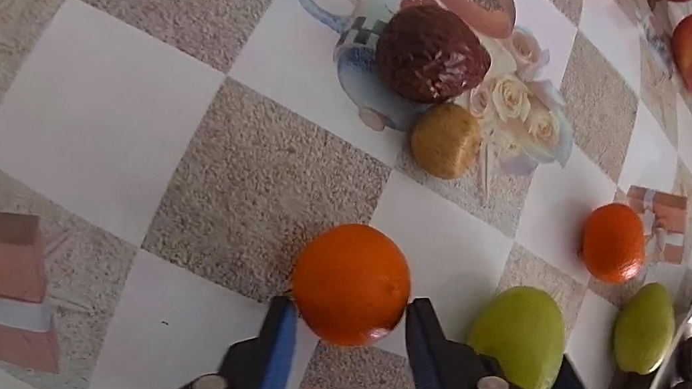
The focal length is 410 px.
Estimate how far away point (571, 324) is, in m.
0.18
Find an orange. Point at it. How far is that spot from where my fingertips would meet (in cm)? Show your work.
Where the fingertips would meet: at (346, 306), depth ~ 13.1 cm
Orange: at (351, 283), depth ~ 11.3 cm
Ahead = object depth - fingertip depth = 11.3 - 13.1 = -1.8 cm
Right of the fingertips ~ 0.1 cm
Down from the fingertips ~ -1.1 cm
Straight-line distance = sqrt(ahead**2 + right**2 + down**2) = sqrt((-1.8)**2 + 0.1**2 + (-1.1)**2) = 2.1 cm
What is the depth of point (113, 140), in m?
0.11
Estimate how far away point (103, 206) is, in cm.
10.8
